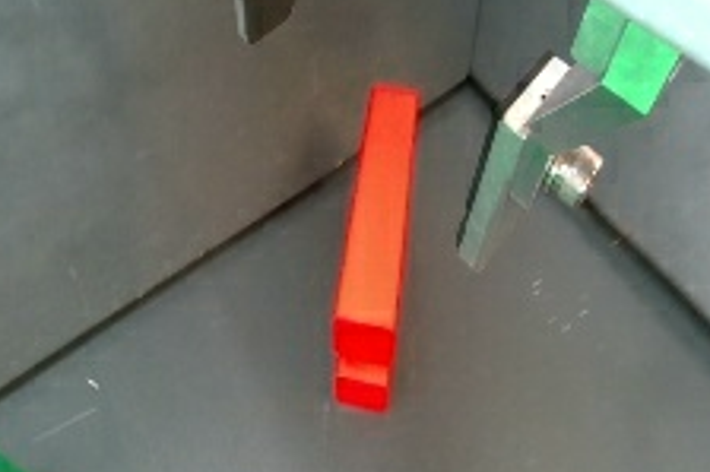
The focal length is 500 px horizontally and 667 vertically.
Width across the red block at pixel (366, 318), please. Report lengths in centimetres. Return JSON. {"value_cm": 2.4}
